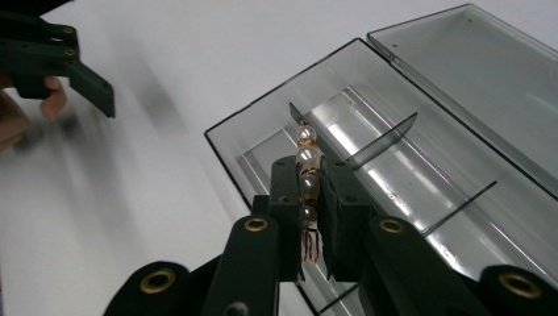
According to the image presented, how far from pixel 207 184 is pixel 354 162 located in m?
0.11

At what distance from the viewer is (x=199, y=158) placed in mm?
227

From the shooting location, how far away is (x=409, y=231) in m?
0.07

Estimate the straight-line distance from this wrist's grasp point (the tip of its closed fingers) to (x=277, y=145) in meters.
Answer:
0.11

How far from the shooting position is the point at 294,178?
8.7 cm

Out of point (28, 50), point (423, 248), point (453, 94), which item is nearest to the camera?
point (423, 248)

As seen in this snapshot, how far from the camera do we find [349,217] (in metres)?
0.07

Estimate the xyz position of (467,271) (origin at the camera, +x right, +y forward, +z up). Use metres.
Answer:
(0.106, 0.159, -0.064)

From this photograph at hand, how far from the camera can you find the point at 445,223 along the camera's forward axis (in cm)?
17.3

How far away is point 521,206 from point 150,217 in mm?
244

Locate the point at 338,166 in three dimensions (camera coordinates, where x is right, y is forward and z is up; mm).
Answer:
(19, 93, -3)

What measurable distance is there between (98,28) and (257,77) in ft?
0.75

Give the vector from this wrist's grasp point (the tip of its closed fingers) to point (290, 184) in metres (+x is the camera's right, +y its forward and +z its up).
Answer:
(-0.005, -0.029, -0.001)

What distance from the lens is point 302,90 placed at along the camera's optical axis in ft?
0.66

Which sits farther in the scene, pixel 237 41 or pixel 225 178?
pixel 237 41

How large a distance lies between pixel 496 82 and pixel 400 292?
0.740 feet

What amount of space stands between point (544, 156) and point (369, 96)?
11.6 centimetres

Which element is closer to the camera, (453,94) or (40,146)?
(453,94)

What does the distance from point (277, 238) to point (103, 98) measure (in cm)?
18.8

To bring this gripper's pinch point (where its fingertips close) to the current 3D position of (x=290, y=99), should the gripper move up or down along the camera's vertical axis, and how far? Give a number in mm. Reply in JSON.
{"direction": "up", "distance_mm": 47}

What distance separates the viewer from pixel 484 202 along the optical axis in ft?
0.57

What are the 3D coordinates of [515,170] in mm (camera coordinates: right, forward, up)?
(148, 178, -8)

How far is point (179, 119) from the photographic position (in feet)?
0.82

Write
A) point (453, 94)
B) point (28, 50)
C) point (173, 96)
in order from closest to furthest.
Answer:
point (28, 50) < point (453, 94) < point (173, 96)

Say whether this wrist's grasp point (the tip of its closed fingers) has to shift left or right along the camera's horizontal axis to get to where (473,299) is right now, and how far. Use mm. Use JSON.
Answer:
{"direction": "right", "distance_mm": 24}

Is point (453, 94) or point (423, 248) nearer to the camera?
point (423, 248)

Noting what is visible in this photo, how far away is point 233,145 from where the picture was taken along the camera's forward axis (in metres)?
0.20
